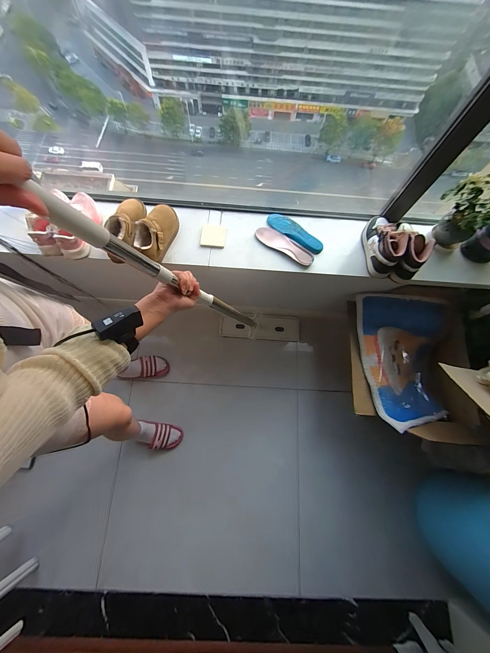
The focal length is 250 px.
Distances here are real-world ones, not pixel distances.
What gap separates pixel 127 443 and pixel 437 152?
205.5 cm

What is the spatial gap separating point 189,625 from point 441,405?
1.333 meters

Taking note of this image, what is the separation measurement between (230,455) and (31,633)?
992 millimetres

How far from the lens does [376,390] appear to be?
972 mm

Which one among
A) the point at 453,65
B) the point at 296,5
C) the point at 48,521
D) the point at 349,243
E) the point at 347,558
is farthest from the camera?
the point at 48,521

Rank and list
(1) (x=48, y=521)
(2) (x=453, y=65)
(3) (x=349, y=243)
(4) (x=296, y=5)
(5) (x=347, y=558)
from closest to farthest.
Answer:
(4) (x=296, y=5) < (2) (x=453, y=65) < (3) (x=349, y=243) < (5) (x=347, y=558) < (1) (x=48, y=521)

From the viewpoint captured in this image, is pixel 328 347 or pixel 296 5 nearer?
pixel 296 5

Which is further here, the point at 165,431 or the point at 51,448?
the point at 165,431

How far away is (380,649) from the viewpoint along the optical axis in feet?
3.137

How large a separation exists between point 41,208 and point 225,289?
0.980 m

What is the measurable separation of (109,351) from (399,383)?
1.125m

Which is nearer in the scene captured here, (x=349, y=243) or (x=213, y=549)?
(x=349, y=243)

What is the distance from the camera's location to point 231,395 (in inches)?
47.82

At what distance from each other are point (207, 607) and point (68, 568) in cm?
62.4

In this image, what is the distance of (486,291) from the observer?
3.187 ft

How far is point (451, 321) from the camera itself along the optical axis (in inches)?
41.36

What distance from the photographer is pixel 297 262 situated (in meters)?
0.879

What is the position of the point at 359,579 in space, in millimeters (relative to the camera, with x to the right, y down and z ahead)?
(478, 1051, 1024)

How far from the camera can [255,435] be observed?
1495 millimetres

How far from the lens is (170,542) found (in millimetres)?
1162

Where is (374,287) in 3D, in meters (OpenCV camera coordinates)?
(0.535, -0.161, 1.018)

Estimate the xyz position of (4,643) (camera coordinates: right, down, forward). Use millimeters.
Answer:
(-826, 1088, 846)

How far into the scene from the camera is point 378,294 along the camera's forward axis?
1.036 meters
